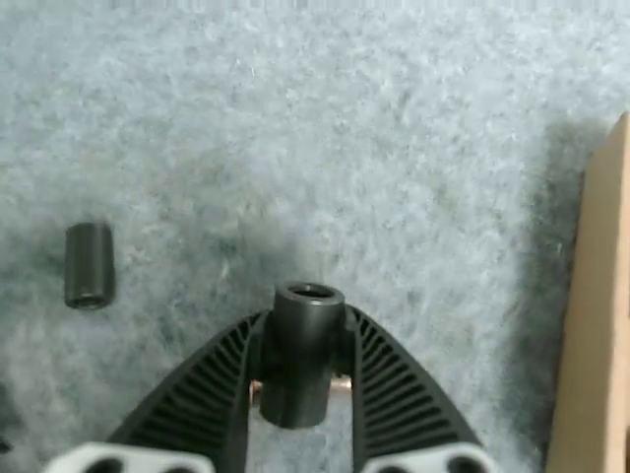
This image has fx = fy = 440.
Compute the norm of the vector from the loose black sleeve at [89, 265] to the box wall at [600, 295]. 19.2cm
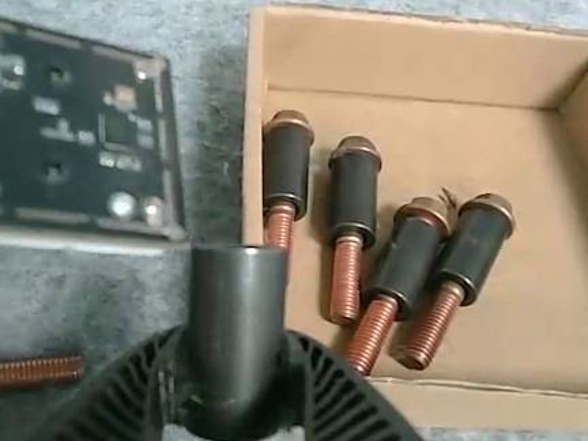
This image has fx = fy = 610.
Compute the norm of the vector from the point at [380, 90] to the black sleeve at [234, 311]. 18.2cm
